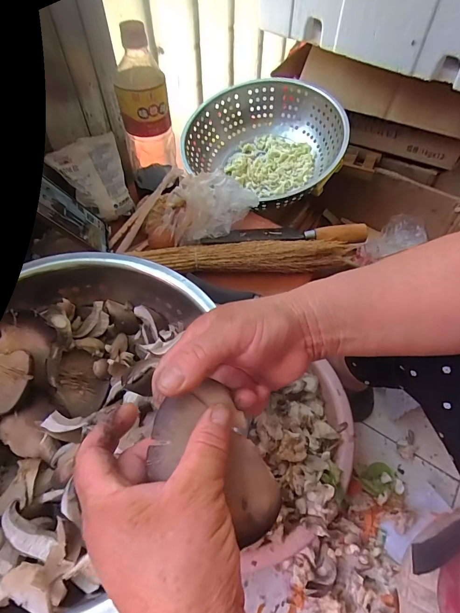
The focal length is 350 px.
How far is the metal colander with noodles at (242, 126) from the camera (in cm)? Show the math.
Endpoints: (180, 142), (349, 142)
Actual span ≈ 36.1 cm
Span in the image = 349 - 180 = 169 px
Depth = focal length * actual span / span in the image = 350 * 36.1 / 169 = 74.8 cm
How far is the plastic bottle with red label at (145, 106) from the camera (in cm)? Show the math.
Endpoints: (129, 20), (153, 165)
Actual span ≈ 22.0 cm
Span in the image = sqrt((153 - 129)^2 + (165 - 20)^2) = 147 px
Depth = focal length * actual span / span in the image = 350 * 22.0 / 147 = 52.4 cm
